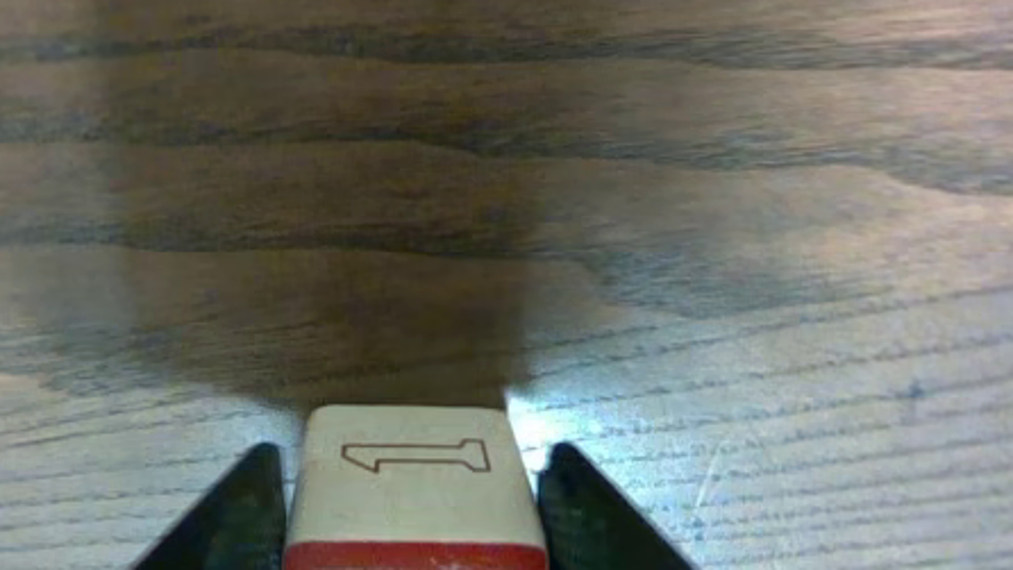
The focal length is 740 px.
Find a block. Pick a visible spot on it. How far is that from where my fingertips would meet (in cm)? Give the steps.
Where the fingertips would meet: pixel (398, 486), depth ≈ 9.5 cm
Block: pixel (416, 541), depth ≈ 8.2 cm
Forward = object depth - fingertip depth = 8.2 - 9.5 = -1.3 cm
Right of the fingertips ≈ 0.2 cm
Down from the fingertips ≈ 0.1 cm
Distance = √(forward² + right² + down²) = √((-1.3)² + 0.2² + 0.1²) = 1.3 cm
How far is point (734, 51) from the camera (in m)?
0.097
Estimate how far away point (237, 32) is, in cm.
9.4
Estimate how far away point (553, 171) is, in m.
0.100
